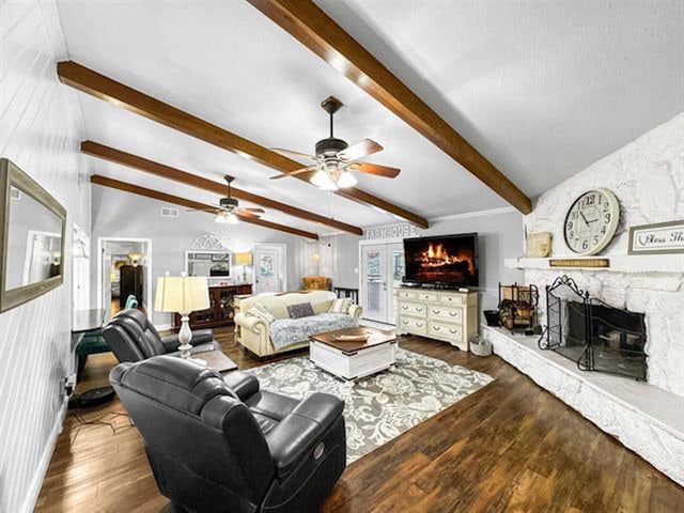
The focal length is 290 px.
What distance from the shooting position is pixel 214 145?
12.1ft

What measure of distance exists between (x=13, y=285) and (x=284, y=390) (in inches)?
107

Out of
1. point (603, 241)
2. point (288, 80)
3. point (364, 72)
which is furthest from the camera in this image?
point (603, 241)

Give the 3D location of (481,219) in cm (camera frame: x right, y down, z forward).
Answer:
(253, -67, 527)

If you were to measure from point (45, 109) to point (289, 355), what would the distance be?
4028 millimetres

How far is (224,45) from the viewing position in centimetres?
212

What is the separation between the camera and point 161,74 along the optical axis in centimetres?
255

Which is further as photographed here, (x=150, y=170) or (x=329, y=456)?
(x=150, y=170)

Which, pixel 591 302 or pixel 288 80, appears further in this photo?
pixel 591 302

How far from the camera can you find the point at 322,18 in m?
1.76

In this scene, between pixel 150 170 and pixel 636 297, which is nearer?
pixel 636 297

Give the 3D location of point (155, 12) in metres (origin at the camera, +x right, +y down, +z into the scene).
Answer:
(-1.22, -1.60, 1.90)

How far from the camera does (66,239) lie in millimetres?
2967

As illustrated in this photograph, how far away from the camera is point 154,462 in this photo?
1.76 meters

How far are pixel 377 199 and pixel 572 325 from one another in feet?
10.8

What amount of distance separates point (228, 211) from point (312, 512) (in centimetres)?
446

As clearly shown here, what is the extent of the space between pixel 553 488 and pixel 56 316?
4158mm

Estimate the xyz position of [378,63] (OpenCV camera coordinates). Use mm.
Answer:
(263, -1377, 2074)

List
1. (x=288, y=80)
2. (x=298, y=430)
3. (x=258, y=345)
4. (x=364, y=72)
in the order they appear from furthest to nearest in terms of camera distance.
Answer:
1. (x=258, y=345)
2. (x=288, y=80)
3. (x=364, y=72)
4. (x=298, y=430)

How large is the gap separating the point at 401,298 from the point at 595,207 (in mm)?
3459

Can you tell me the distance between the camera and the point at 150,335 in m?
3.21

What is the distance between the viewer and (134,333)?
2.64m

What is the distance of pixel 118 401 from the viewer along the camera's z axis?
3.31m
